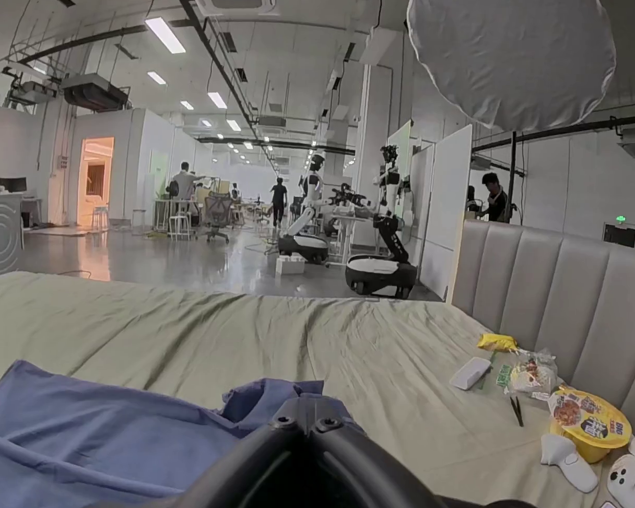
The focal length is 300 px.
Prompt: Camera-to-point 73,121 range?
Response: Approx. 544.0 cm.

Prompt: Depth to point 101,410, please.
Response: Approx. 32.8 cm.

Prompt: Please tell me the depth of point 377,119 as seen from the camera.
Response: Approx. 578.6 cm.

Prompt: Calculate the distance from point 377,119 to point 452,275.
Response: Approx. 553.8 cm.

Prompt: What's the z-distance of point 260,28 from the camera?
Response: Approx. 549.8 cm.

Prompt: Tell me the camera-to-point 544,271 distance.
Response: Approx. 64.7 cm.

